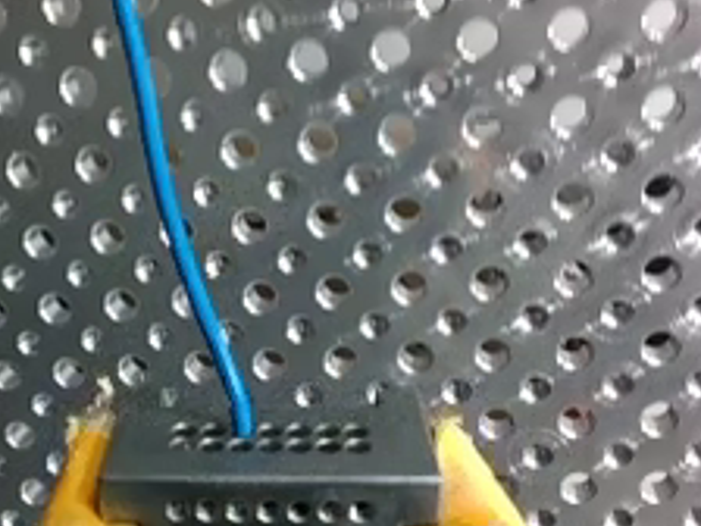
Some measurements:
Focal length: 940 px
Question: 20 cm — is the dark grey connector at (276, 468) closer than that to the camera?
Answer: yes

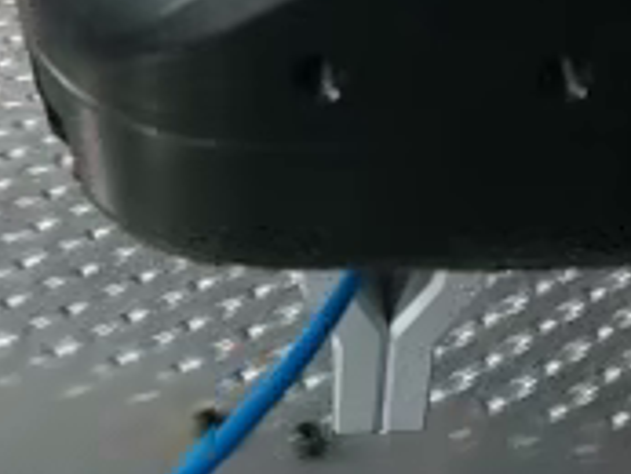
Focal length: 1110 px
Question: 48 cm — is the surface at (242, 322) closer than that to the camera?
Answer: yes

